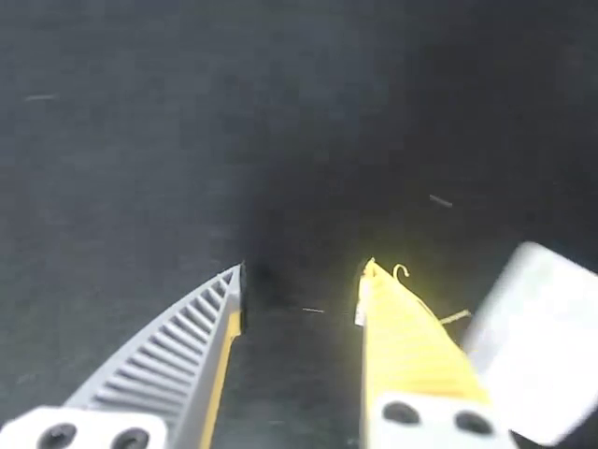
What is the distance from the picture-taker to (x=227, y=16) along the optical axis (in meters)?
0.120

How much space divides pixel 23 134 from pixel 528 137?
0.149m

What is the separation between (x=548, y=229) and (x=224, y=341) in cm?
10.1

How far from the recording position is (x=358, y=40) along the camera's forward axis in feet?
0.394

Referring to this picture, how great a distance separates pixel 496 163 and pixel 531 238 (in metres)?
0.026

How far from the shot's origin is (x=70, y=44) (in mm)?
123

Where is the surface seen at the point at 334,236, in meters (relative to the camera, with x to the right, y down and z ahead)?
(0.015, 0.006, 0.132)

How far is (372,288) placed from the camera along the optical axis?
11.2 cm

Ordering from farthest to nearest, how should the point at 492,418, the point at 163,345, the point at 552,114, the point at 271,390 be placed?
1. the point at 271,390
2. the point at 552,114
3. the point at 163,345
4. the point at 492,418

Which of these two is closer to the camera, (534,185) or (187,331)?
(187,331)

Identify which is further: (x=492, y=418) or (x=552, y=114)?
(x=552, y=114)

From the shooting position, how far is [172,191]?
0.131 m

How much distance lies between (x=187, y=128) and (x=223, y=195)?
0.022 meters

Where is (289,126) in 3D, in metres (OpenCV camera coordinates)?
(0.000, -0.027, 0.126)

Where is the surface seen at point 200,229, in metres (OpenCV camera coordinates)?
(-0.027, 0.004, 0.133)

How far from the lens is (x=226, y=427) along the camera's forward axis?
0.484 feet

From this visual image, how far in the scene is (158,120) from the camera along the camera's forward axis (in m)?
0.126

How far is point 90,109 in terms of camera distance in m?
0.126

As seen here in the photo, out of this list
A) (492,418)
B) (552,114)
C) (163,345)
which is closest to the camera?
(492,418)

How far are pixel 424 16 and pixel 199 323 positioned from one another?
10.1 centimetres

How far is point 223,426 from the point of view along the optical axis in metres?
0.147

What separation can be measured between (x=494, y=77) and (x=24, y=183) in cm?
14.3

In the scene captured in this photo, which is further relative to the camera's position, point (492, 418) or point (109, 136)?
point (109, 136)
